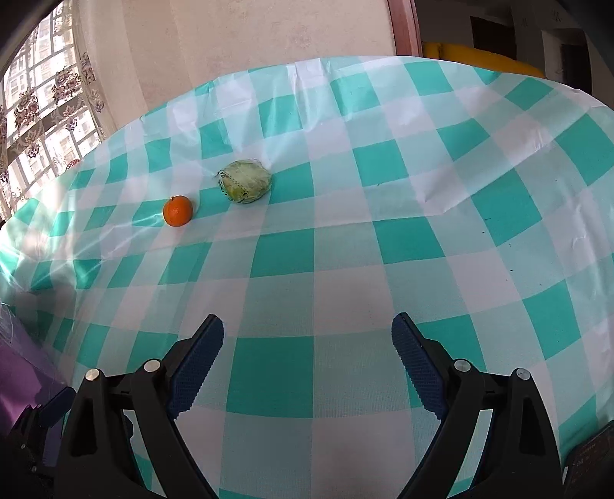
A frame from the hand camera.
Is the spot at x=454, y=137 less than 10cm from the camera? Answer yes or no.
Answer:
no
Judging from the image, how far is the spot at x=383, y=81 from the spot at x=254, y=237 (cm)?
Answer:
~26.8cm
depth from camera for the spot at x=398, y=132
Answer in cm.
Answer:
~25.4cm
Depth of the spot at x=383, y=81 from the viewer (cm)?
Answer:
~24.6cm
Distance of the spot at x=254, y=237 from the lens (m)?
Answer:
~0.240m
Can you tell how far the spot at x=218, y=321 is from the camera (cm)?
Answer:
~10.6cm
